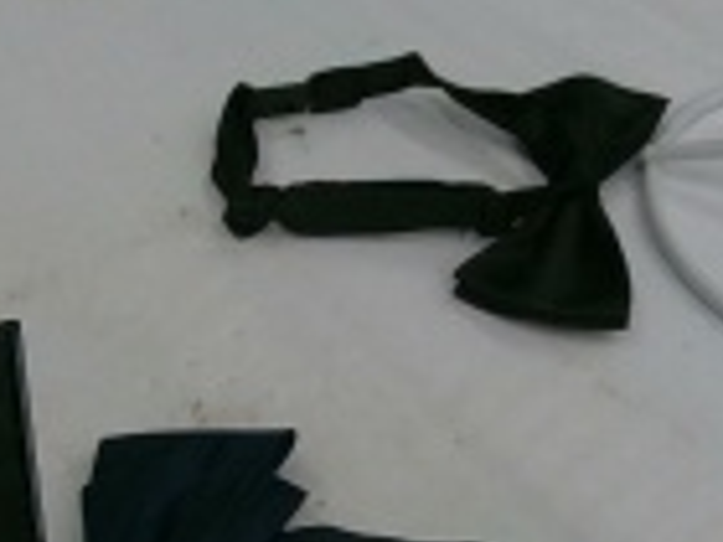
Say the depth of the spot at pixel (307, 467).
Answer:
26.8 centimeters
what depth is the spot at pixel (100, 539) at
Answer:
24.6 centimeters
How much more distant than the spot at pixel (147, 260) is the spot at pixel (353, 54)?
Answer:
7.4 centimeters
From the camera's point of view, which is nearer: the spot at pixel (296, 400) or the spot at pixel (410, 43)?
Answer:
The spot at pixel (296, 400)
